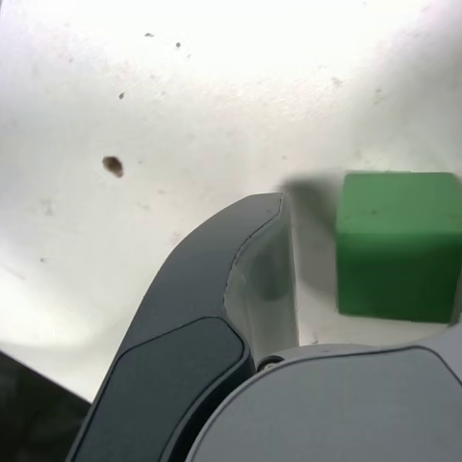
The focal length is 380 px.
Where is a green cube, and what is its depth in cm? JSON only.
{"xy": [401, 221], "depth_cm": 11.3}
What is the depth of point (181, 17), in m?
0.13
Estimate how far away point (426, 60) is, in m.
0.12
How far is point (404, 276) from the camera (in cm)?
11.6
